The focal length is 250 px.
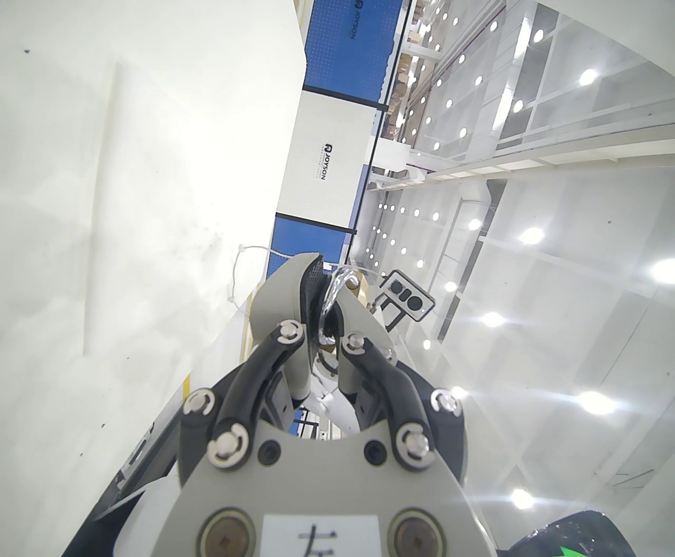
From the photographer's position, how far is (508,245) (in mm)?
6456

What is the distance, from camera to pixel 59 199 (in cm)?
12.6

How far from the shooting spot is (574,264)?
4.893m

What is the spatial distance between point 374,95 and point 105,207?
3175mm

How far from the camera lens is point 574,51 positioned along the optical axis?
15.848 feet

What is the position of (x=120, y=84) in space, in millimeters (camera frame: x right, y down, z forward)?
(-126, -118, 140)

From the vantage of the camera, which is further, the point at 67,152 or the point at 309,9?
the point at 309,9

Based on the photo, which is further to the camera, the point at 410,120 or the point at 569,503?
the point at 410,120

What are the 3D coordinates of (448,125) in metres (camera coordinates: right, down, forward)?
(4.293, -5.463, 8.761)

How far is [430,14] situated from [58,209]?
44.905 ft

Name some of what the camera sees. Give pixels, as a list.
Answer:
- silver shackle (337, 287)

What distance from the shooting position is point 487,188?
735.1cm

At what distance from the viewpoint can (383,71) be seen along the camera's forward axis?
2533 millimetres

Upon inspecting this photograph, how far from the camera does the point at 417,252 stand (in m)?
9.811

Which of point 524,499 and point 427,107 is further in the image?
point 427,107

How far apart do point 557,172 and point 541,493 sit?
279.12 inches

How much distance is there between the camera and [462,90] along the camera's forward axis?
26.796ft

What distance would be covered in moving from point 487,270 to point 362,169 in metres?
5.879
